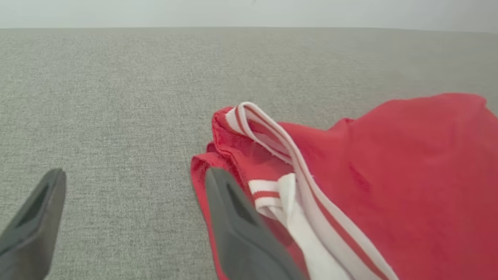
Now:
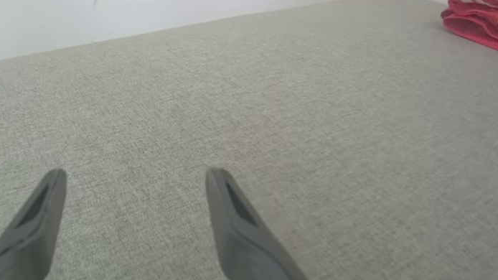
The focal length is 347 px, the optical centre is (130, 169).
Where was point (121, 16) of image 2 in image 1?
[277, 14]
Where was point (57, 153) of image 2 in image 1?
[238, 75]
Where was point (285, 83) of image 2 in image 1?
[405, 72]
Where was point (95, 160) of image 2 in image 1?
[261, 83]
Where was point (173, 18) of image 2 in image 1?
[322, 23]
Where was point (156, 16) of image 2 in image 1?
[307, 18]
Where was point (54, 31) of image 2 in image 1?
[220, 17]
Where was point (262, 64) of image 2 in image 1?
[391, 58]
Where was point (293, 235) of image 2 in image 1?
hidden
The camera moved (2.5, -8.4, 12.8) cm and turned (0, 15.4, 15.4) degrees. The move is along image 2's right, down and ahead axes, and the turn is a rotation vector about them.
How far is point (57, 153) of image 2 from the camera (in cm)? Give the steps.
In image 1: (238, 75)
Lens distortion: small
Corrected for the turn = (238, 75) rotated by (0, -15.4, -15.4) degrees = (115, 66)
Disparity in y = 66 - 153 = -87 px
Pixels from centre = 66 - 169 = -103 px
Depth = (focal length * move down - pixels from centre * move ahead) / disparity = (347 * (-8.4) - (-103) * 12.8) / (-87) = (-2914.8 - (-1318.4)) / (-87) = -1596.4 / (-87) = 18.3 cm
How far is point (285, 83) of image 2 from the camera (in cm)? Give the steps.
In image 1: (405, 72)
Lens distortion: too large to triangulate
Depth: about 23.7 cm
